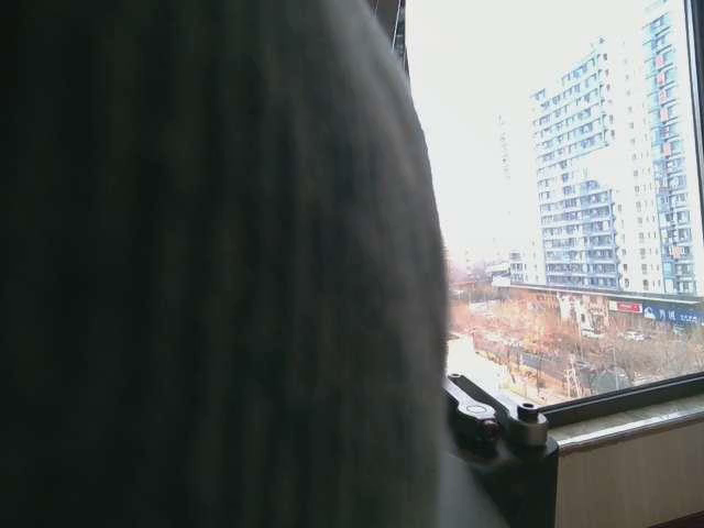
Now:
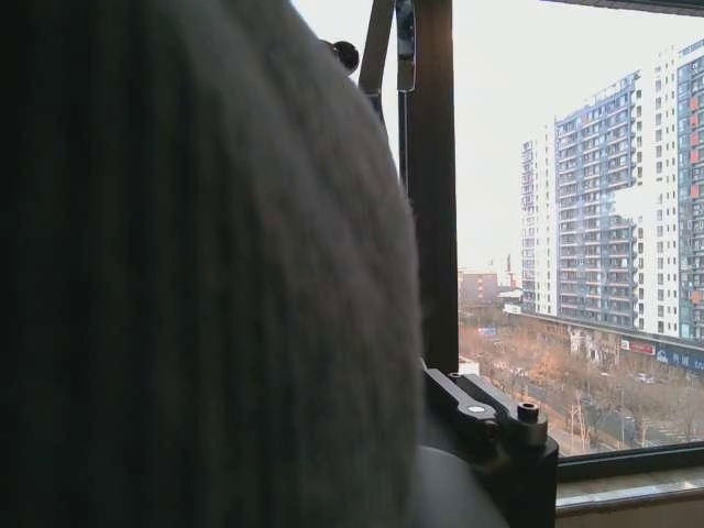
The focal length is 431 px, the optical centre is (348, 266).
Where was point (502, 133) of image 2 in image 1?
[474, 110]
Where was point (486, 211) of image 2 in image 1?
[466, 187]
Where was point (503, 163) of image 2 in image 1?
[478, 139]
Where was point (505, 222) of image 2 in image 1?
[485, 196]
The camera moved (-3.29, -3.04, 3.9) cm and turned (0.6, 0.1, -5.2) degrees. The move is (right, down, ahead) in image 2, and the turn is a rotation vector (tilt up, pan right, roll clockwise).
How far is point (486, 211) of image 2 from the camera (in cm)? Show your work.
In image 1: (466, 187)
Lens distortion: small
Without the rotation = (466, 187) rotated by (-0.6, -0.1, 5.2) degrees = (471, 203)
Shift in x = 471 - 486 = -15 px
Pixels from centre = 471 - 348 = 123 px
Depth = (focal length * move right - pixels from centre * move ahead) / shift = (431 * (-3.29) - 123 * 3.9) / (-15) = (-1417.99 - 479.7) / (-15) = -1897.69 / (-15) = 126.5 cm
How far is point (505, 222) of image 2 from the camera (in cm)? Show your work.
In image 1: (485, 196)
Lens distortion: small
Without the rotation = (485, 196) rotated by (-0.6, -0.1, 5.2) degrees = (490, 213)
Shift in x = 490 - 505 = -15 px
Pixels from centre = 490 - 348 = 142 px
Depth = (focal length * move right - pixels from centre * move ahead) / shift = (431 * (-3.29) - 142 * 3.9) / (-15) = (-1417.99 - 553.8) / (-15) = -1971.79 / (-15) = 131.5 cm
